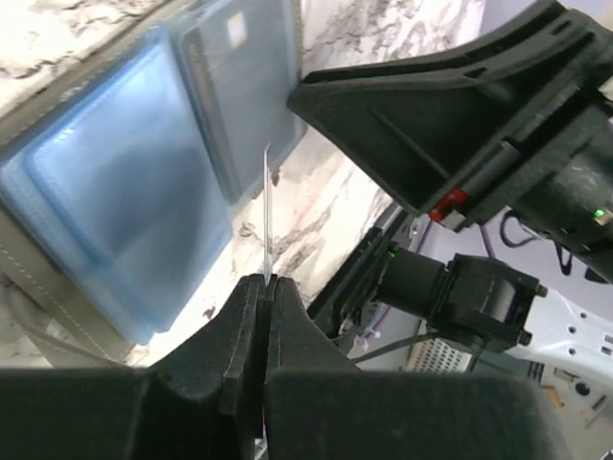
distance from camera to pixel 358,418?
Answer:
3.1 centimeters.
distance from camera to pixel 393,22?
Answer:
33.2 centimeters.
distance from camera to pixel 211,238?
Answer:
20.3 centimeters.
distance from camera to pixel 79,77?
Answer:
13.2 centimeters.
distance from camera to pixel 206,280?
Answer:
23.0 centimeters.
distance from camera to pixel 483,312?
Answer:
42.8 centimeters.
